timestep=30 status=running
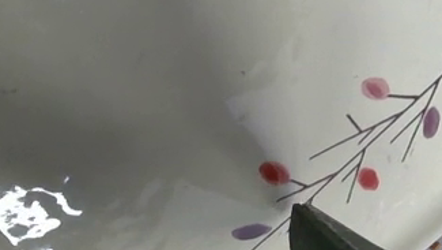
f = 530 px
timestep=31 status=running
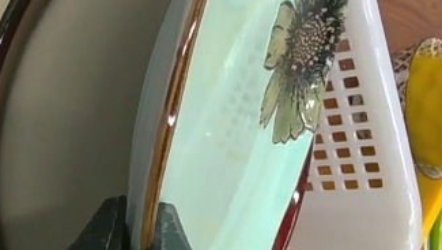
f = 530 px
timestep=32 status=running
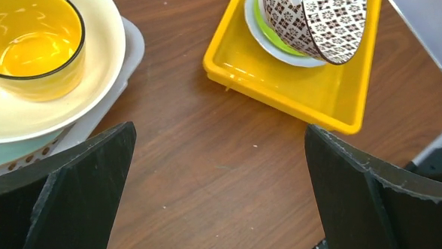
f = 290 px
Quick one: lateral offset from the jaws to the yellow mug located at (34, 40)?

For the yellow mug located at (34, 40): 20.0 centimeters left.

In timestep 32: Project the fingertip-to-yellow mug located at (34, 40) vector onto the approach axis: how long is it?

Roughly 15.7 centimeters.

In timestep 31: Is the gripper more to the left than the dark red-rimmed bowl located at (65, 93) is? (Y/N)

N

